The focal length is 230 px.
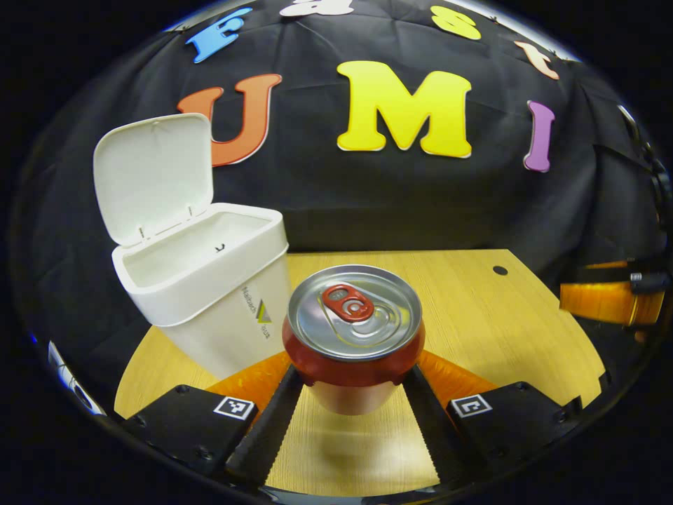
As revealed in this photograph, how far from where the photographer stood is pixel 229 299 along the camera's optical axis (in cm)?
19.5

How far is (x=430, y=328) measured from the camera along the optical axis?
0.397 meters

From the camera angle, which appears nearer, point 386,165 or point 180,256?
point 180,256

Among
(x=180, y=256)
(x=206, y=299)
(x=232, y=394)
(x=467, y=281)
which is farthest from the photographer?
(x=467, y=281)

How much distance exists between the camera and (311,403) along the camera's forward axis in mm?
273

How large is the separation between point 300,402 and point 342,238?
1.567 feet

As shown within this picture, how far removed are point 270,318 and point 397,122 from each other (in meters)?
0.500

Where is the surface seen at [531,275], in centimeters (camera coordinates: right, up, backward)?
(61.0, -7.8, -50.7)

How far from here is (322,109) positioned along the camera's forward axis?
1.351 feet

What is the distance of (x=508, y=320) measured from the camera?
0.381 metres

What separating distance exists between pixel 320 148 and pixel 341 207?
0.175 meters

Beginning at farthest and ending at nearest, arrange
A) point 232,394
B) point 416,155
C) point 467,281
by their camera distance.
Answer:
1. point 467,281
2. point 416,155
3. point 232,394

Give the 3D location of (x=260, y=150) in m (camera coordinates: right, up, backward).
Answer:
(-0.188, 0.277, -0.468)

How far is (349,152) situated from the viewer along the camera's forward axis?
46.3 centimetres

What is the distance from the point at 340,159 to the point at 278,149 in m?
0.150

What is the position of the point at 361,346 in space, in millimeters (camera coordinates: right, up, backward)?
(8, -36, -69)

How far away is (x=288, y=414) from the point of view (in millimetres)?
79

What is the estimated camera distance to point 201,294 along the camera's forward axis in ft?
0.536

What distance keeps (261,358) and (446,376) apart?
0.252 metres

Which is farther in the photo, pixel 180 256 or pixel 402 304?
pixel 180 256

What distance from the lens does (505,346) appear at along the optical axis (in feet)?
1.061

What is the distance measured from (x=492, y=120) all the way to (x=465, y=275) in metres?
0.491
